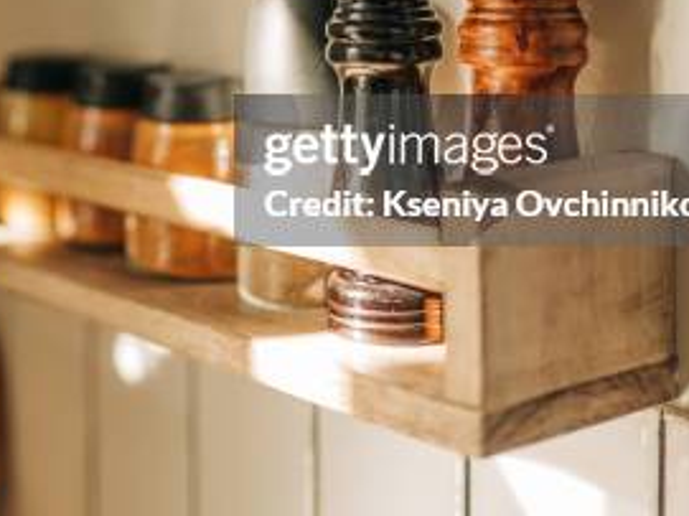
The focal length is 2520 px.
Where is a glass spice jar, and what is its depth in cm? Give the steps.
Location: (184, 151)
Edge pixels: (176, 275), (189, 72)
Size in pixels = √((189 - 176)² + (275 - 72)²) = 203 px
Physical size ≈ 10.6 cm
Depth = focal length × physical size / size in pixels = 2520 × 10.6 / 203 = 131.6 cm
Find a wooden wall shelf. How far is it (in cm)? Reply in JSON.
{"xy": [438, 397], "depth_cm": 109.6}
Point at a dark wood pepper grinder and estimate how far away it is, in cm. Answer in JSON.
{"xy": [382, 87], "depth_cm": 115.9}
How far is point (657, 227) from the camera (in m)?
1.144
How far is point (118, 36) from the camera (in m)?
1.476
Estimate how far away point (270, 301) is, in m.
1.251
